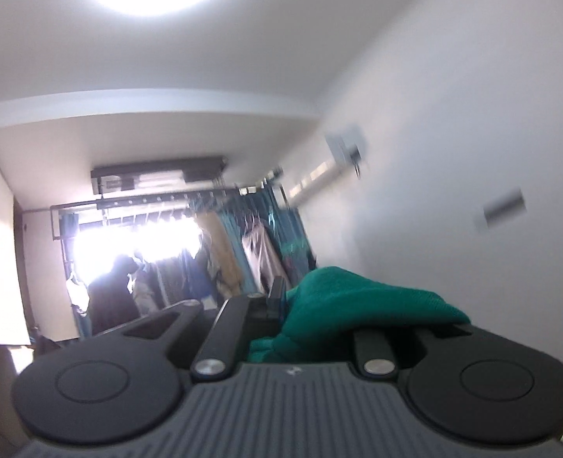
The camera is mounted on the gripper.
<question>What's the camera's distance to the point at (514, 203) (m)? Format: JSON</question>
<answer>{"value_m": 1.20}</answer>
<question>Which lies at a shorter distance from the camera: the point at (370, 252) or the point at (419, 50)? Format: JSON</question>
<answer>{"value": "point at (419, 50)"}</answer>
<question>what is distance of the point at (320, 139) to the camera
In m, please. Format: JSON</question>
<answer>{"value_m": 2.16}</answer>
